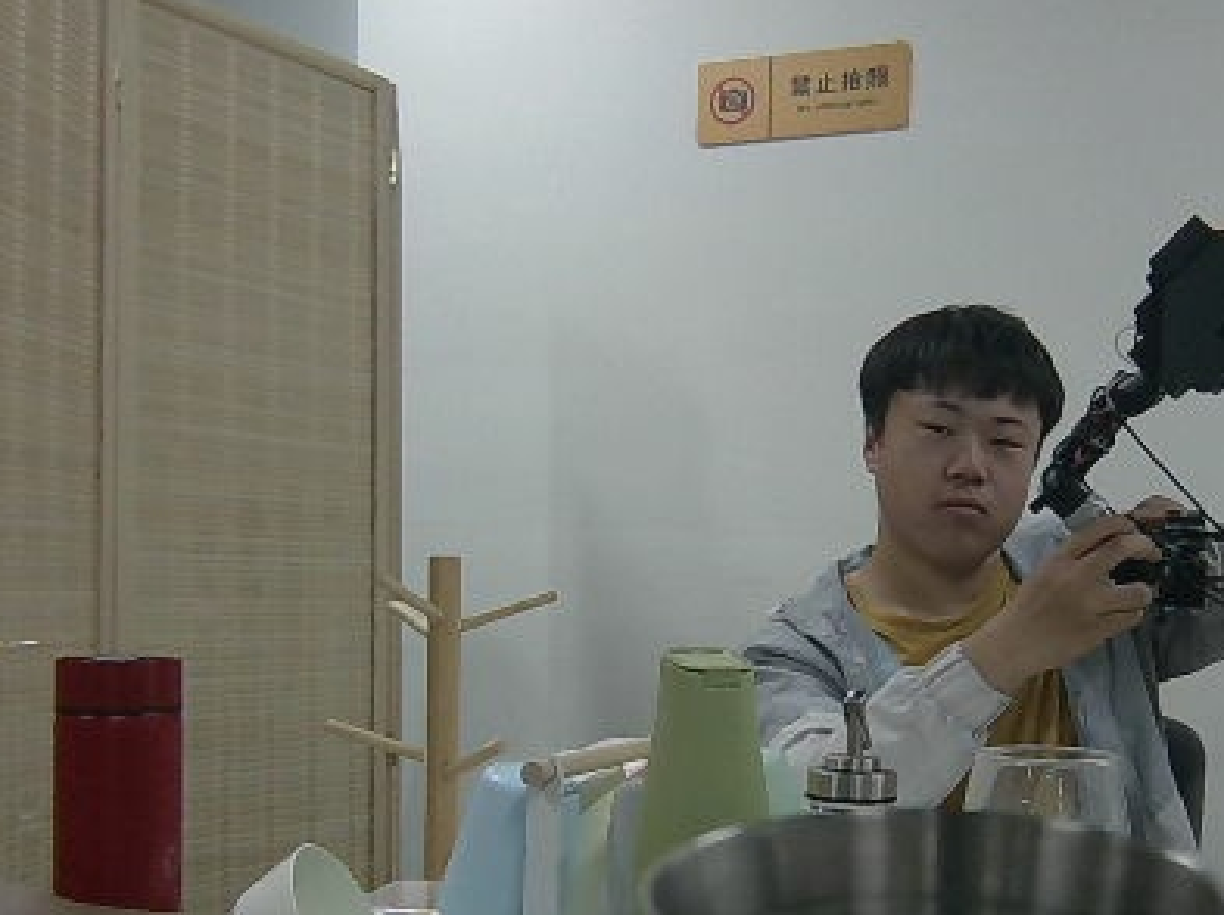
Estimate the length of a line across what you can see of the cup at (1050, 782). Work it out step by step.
Real size: about 6.6 cm
Edges: (970, 772), (1125, 792)
Apparent size = sqrt((1125 - 970)^2 + (792 - 772)^2) = 156 px
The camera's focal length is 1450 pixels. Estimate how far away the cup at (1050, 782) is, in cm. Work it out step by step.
Depth = focal length * real size / apparent size = 1450 * 6.6 / 156 = 61.3 cm
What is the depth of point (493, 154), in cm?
277.9
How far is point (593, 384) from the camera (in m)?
2.721
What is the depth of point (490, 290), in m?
2.785
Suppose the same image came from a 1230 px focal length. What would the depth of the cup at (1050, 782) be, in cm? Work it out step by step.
Depth = focal length * real size / apparent size = 1230 * 6.6 / 156 = 52.0 cm
